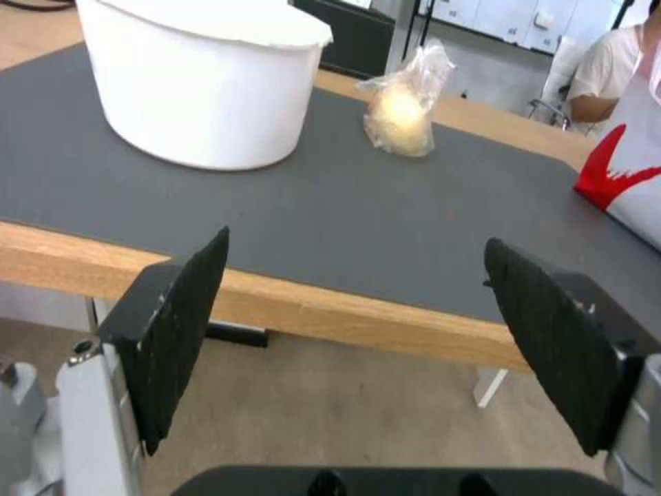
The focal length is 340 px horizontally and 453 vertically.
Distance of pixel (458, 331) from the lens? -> 9.6 inches
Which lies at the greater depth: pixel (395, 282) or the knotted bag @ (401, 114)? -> the knotted bag @ (401, 114)
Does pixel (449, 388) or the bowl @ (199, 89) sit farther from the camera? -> pixel (449, 388)
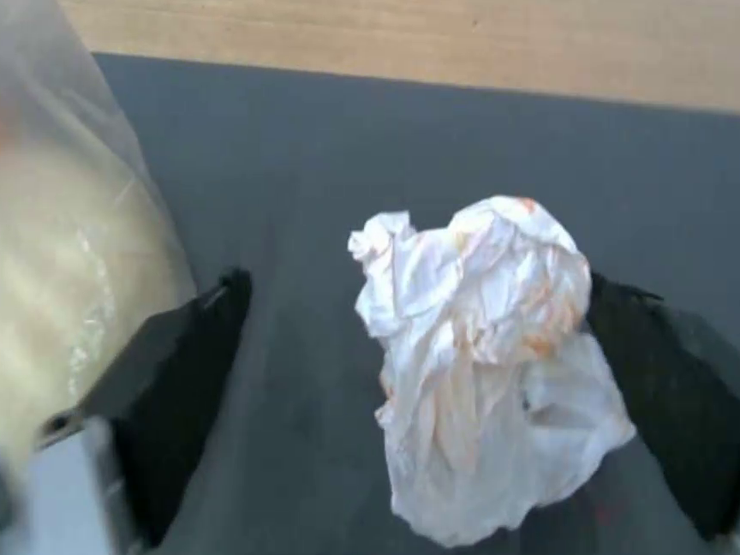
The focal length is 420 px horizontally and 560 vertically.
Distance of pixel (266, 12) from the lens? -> 9.5 inches
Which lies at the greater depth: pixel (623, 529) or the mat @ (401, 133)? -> the mat @ (401, 133)
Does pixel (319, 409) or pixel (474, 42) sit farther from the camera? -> pixel (474, 42)
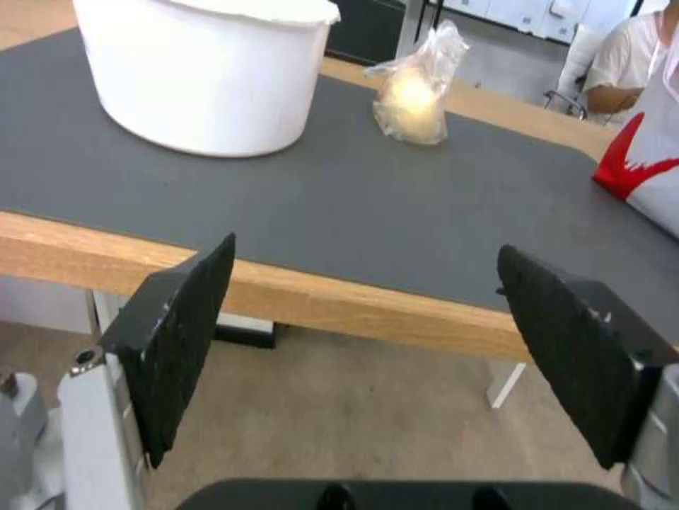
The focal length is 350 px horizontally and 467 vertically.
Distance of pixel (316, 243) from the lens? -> 9.7 inches
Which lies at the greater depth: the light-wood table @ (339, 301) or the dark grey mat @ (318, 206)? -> the dark grey mat
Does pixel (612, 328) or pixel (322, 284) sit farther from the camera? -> pixel (322, 284)
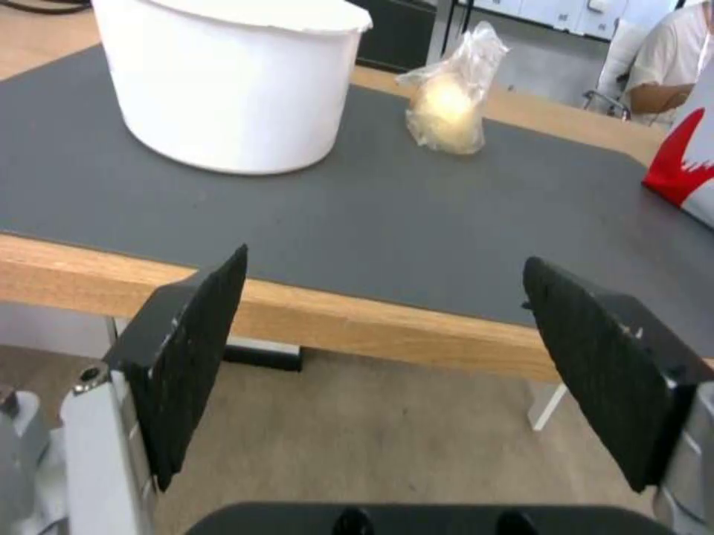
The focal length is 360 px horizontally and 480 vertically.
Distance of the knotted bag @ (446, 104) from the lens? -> 15.4 inches
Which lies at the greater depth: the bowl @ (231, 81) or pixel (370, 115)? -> pixel (370, 115)
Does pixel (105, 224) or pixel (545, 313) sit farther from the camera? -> pixel (105, 224)
